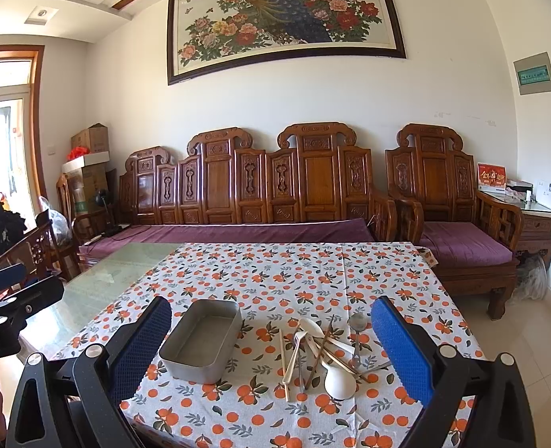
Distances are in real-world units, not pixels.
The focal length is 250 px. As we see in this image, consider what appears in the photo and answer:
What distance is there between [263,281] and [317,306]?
0.646 feet

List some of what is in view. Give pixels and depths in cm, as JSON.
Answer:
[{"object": "empty grey metal tray", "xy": [178, 355], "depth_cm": 44.0}, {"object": "orange-patterned tablecloth", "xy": [273, 273], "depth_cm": 77.1}, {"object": "metal spoon", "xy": [358, 323], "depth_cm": 48.5}]

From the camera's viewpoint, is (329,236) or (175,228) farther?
(175,228)

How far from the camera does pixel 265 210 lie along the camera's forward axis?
1.652m

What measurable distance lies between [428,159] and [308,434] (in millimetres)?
1655

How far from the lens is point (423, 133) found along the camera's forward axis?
135.5 cm

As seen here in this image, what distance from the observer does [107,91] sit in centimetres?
177.2

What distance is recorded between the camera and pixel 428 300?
53.5cm

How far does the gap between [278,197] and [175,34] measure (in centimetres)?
167.3

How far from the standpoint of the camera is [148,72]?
1651 mm

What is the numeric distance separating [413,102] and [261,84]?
3.526 ft

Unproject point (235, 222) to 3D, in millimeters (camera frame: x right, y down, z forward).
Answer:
(-278, -10, 1709)

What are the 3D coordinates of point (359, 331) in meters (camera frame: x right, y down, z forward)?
(0.186, 0.234, 0.479)

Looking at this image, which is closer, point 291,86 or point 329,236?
point 329,236

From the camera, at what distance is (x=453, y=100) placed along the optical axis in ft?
4.105

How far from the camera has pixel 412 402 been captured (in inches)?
11.10

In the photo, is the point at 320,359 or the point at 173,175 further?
the point at 173,175

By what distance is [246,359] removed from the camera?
435 millimetres
